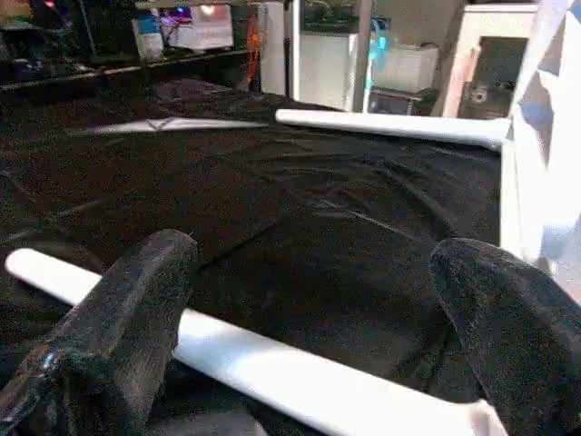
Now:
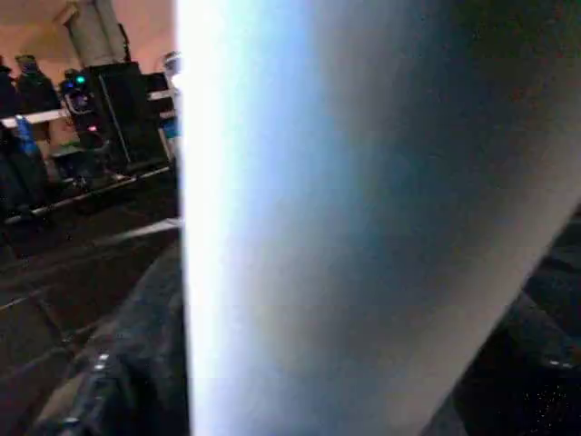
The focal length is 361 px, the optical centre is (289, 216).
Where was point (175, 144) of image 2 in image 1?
[147, 43]
